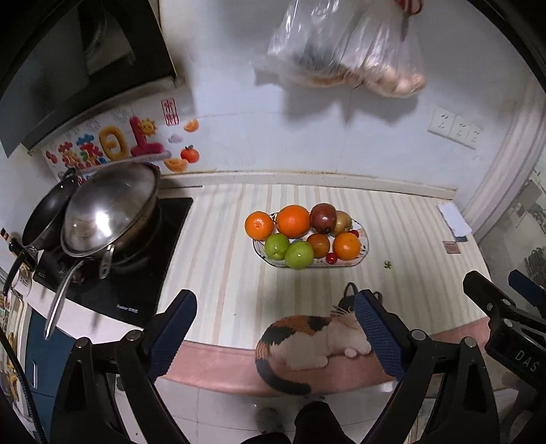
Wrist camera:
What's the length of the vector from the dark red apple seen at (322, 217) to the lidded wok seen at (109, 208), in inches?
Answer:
18.1 in
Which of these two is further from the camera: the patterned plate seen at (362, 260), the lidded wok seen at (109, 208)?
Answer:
the patterned plate
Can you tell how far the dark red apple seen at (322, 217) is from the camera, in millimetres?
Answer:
426 mm
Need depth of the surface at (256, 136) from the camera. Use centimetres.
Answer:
53.0 cm
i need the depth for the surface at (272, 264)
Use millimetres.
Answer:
443 mm
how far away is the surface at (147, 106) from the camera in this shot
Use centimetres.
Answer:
42.6 cm
